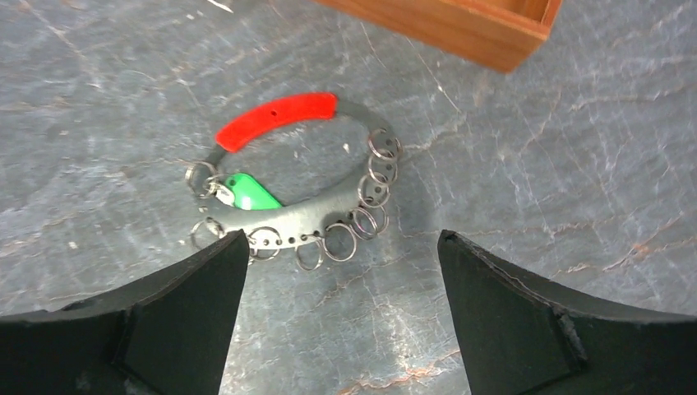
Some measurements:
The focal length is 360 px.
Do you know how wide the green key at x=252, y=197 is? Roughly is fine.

Around 20 millimeters.

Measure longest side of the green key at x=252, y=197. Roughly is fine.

Around 31 millimeters.

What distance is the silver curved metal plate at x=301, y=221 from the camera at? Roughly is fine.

Around 227 millimeters.

